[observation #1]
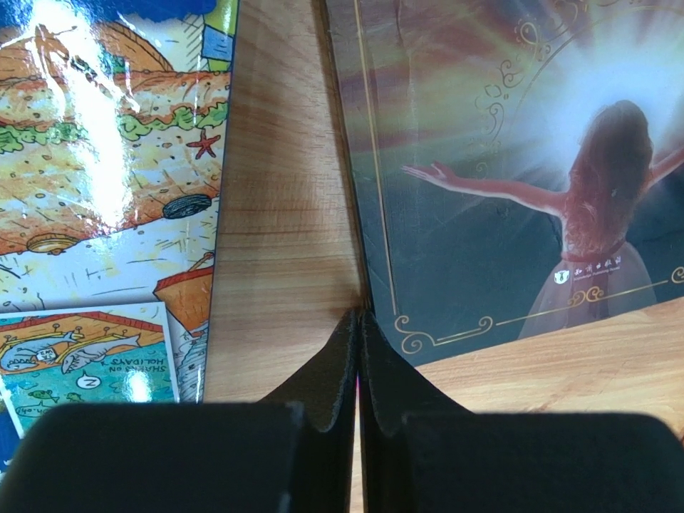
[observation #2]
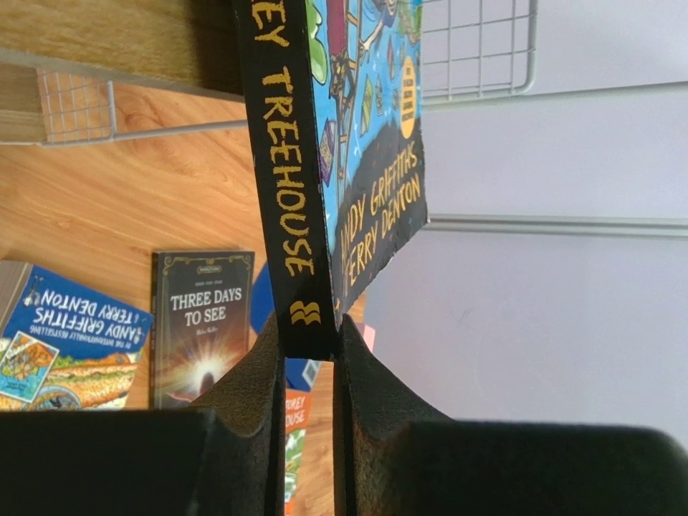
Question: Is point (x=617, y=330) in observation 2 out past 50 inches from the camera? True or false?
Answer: False.

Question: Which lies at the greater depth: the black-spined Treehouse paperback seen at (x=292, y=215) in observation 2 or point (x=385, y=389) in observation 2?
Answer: The black-spined Treehouse paperback seen at (x=292, y=215) in observation 2.

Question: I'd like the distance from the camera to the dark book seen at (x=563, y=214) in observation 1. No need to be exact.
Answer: Approx. 5 inches.

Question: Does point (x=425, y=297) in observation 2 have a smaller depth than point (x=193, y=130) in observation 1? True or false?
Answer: False.

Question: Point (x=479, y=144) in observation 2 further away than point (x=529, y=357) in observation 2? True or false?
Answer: False.

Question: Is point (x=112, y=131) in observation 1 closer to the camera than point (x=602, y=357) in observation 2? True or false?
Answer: True.

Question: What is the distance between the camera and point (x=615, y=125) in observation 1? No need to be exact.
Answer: Approx. 5 inches.

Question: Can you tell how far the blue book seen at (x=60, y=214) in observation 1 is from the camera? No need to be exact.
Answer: Approx. 4 inches.

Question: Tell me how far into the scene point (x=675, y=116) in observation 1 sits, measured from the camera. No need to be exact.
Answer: Approx. 5 inches.

